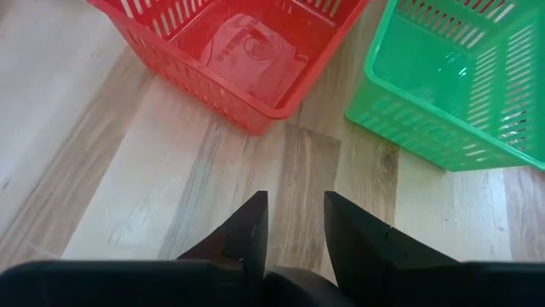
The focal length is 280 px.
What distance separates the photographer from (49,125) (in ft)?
0.46

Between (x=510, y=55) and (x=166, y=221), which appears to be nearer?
(x=166, y=221)

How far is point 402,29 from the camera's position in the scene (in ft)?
0.70

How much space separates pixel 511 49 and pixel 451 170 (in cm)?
10.3

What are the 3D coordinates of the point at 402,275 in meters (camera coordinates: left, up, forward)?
(-0.025, -0.023, 0.053)

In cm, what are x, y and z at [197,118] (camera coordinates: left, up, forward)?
(4.3, 2.1, 15.7)

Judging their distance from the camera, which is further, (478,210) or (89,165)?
(478,210)

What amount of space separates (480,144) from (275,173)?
0.11 m

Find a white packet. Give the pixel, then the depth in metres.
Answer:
[256,55], 0.179 metres

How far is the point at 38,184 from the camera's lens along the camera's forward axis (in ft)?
0.43

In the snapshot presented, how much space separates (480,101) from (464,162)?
0.06 metres

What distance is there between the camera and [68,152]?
5.41 inches

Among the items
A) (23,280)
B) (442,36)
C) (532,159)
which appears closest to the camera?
(23,280)

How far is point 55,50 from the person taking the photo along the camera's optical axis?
0.496ft

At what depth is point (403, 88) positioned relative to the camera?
19.4cm

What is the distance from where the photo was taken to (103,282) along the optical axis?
34 millimetres

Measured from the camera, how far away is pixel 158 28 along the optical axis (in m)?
0.17

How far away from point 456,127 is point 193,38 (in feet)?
0.52
